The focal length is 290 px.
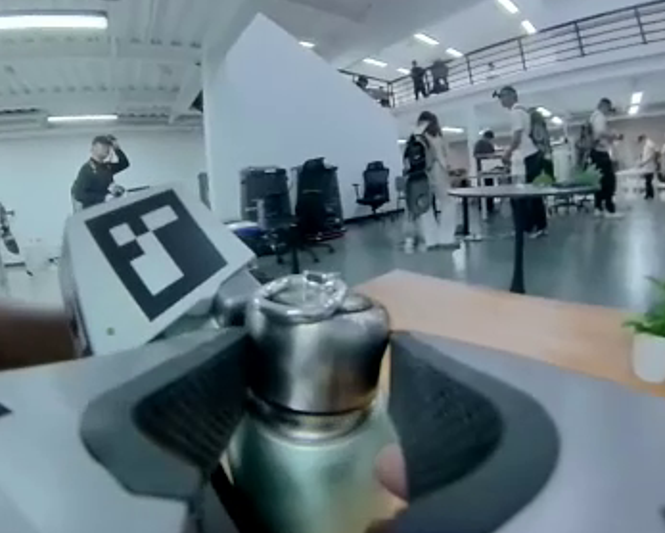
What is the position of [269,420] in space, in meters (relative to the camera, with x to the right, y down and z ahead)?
(-0.020, 0.051, 0.094)

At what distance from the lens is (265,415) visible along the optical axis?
9.4 centimetres

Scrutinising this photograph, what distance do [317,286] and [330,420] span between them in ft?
0.14

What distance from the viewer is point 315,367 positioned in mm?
84

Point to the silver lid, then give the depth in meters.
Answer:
(315, 351), 0.083 meters

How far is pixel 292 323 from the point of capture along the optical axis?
8.3 centimetres

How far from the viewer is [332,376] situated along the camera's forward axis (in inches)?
3.36

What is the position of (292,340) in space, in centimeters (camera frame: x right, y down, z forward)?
(-1.1, 2.1, 8.3)

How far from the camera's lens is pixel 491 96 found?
13.994ft

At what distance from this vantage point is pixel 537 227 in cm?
309.6

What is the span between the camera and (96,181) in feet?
5.68

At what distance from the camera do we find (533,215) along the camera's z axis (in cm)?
303.6
